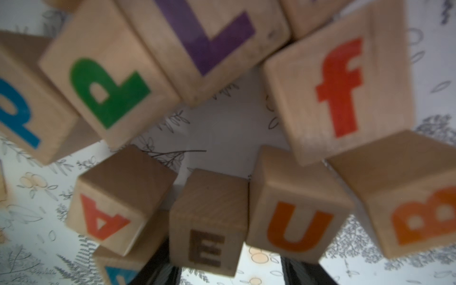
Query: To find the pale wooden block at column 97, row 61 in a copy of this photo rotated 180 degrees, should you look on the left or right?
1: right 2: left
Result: 1
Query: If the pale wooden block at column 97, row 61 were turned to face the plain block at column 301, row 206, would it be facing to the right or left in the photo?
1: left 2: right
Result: 2
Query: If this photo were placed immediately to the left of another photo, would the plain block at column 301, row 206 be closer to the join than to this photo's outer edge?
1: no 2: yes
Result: 2
